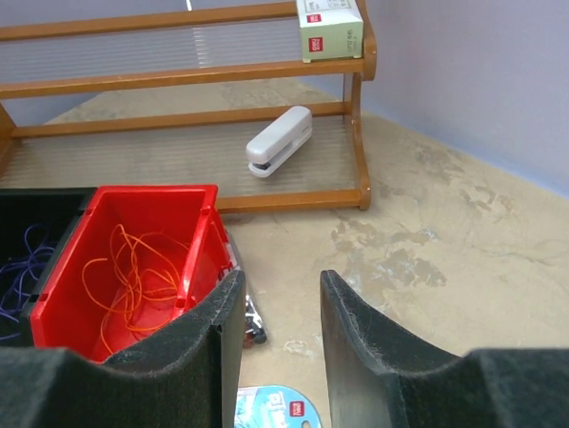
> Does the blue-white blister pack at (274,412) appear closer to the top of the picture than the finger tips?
no
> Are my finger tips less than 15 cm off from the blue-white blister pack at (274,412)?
no
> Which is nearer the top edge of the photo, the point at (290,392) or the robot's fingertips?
the robot's fingertips
